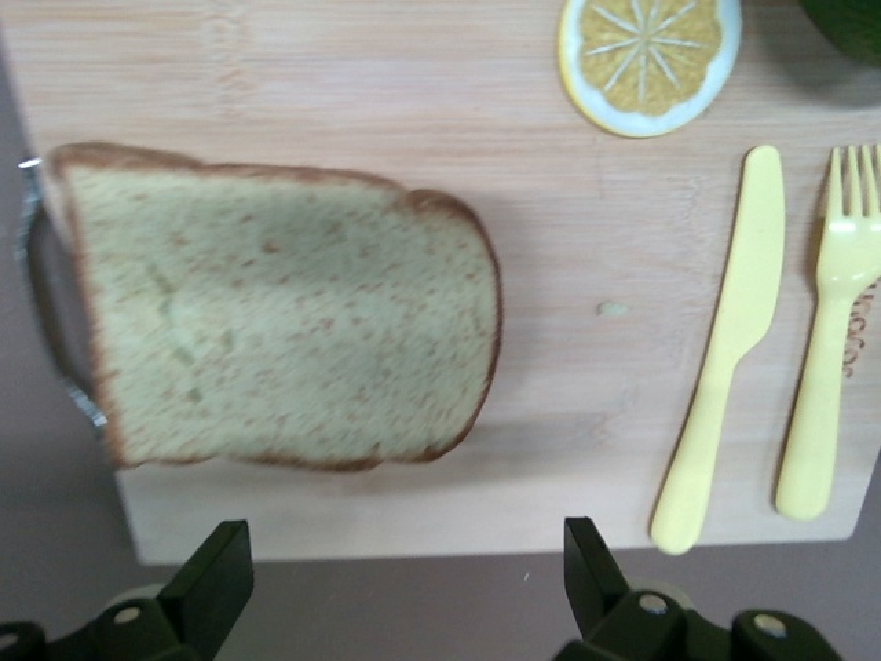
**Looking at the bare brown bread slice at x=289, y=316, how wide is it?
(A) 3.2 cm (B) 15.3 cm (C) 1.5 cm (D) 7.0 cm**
(B)

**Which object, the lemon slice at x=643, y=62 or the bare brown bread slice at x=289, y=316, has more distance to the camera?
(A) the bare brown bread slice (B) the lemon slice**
(A)

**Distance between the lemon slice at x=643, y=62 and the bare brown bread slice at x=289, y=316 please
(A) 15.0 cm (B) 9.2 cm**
(A)

